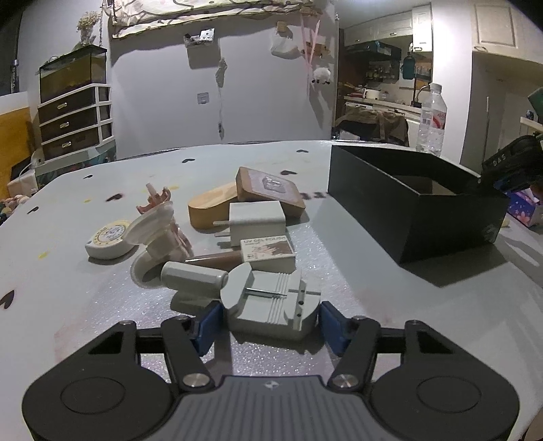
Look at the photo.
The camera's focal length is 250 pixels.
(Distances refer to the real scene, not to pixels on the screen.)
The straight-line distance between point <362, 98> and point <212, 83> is 85.5 inches.
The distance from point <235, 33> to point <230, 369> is 50.2 inches.
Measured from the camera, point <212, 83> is 38.5 inches away.
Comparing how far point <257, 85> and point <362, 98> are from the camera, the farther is point <362, 98>.
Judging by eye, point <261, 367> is 5.2 inches from the camera.
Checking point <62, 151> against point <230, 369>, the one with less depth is point <230, 369>.
